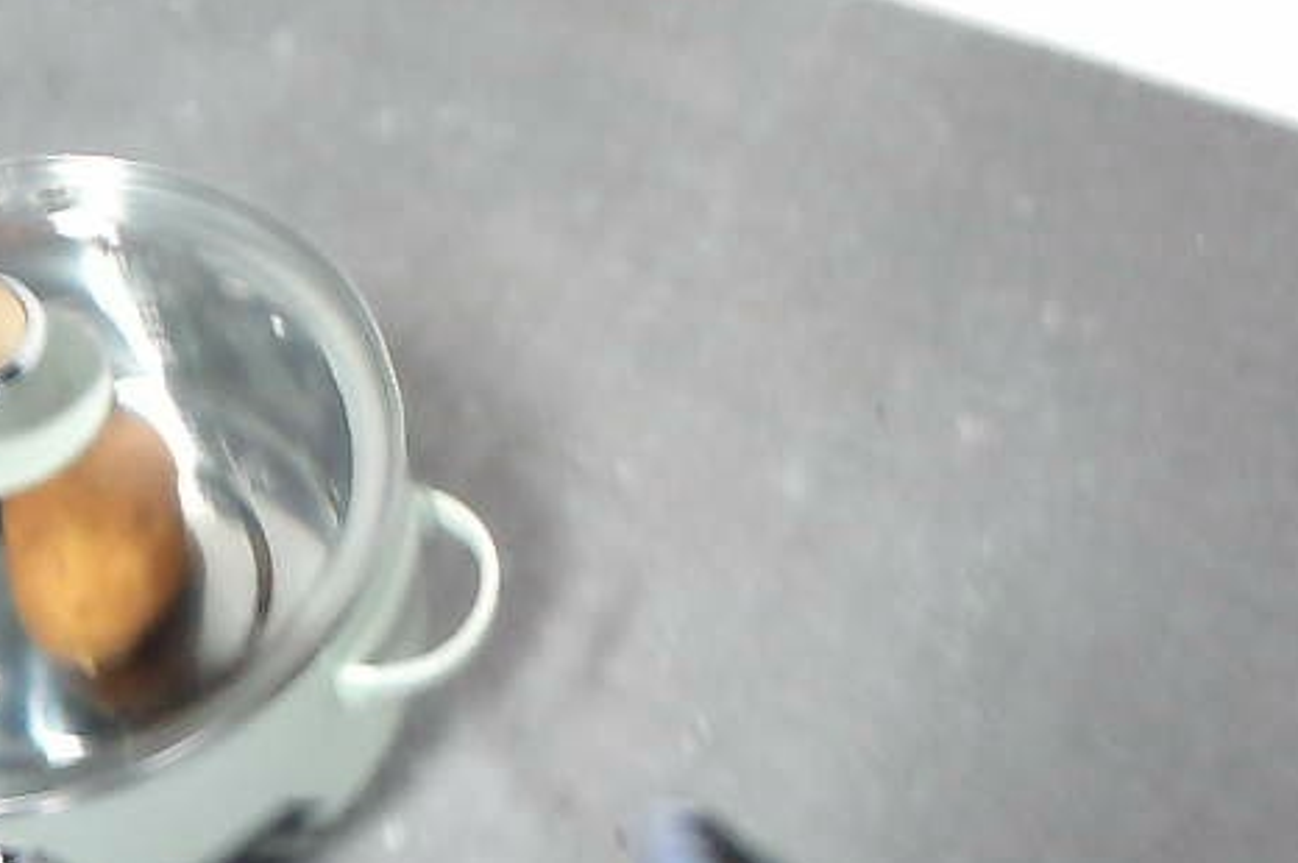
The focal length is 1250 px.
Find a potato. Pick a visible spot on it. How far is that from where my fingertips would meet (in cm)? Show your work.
Where the fingertips would meet: pixel (491, 828), depth: about 13.4 cm
Potato: pixel (96, 535), depth: about 41.0 cm
Forward = object depth - fingertip depth = 41.0 - 13.4 = 27.6 cm
Right of the fingertips: about -12.9 cm
Down from the fingertips: about -4.2 cm
Distance = sqrt(forward^2 + right^2 + down^2) = sqrt(27.6^2 + (-12.9)^2 + (-4.2)^2) = 30.8 cm
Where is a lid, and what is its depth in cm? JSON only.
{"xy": [9, 480], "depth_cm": 35.2}
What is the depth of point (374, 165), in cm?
64.8
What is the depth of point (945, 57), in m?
0.695
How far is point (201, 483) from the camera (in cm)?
50.7
